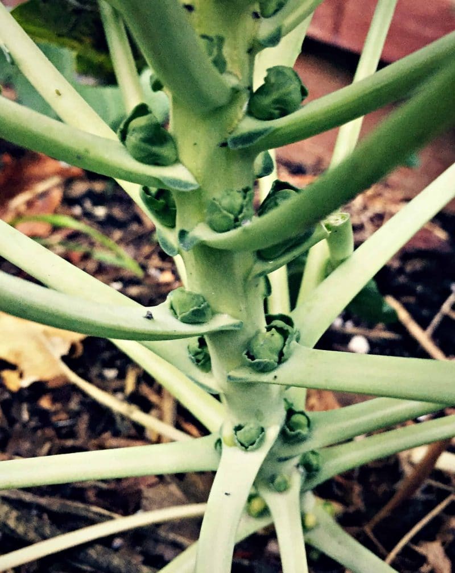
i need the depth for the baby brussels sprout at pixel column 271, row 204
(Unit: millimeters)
294 millimeters

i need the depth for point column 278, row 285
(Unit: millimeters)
403 millimeters

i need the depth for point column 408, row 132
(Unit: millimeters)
197 millimeters

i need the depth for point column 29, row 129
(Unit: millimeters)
245 millimeters

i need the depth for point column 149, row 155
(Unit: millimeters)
276 millimeters

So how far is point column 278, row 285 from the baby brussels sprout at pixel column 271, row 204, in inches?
4.5 inches

